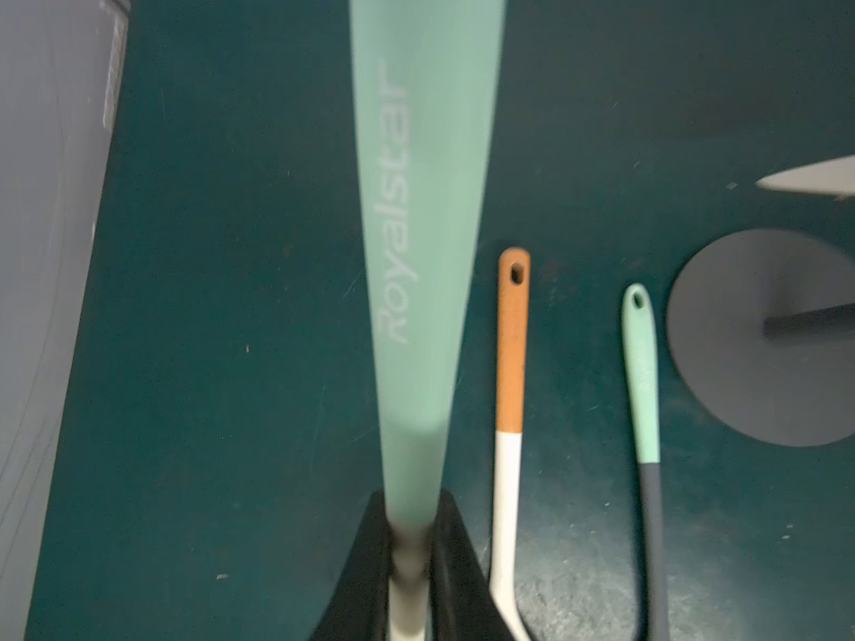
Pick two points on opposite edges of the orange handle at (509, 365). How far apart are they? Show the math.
Real size ≈ 12.3 cm
Edge pixels: (507, 431), (515, 248)
Apparent size = √((515 − 507)² + (431 − 248)²) = 183 px
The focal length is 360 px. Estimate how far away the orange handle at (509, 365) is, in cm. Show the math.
Distance = focal length × real size / apparent size = 360 × 12.3 / 183 = 24.2 cm
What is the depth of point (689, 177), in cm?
27.3
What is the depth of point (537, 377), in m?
0.263
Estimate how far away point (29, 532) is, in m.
0.297
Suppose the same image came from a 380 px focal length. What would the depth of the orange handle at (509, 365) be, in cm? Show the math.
Distance = focal length × real size / apparent size = 380 × 12.3 / 183 = 25.5 cm
